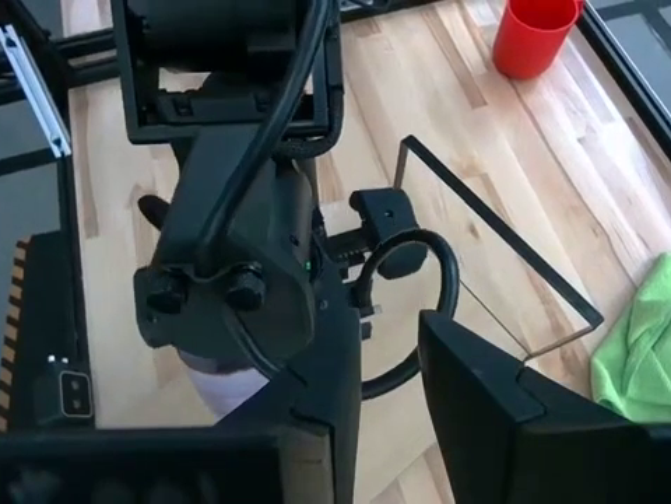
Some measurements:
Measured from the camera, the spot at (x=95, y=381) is 48 cm away.
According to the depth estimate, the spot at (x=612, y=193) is 54 cm from the camera.
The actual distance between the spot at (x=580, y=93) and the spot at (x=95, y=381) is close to 69 cm.
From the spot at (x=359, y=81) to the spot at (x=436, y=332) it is 59 cm.
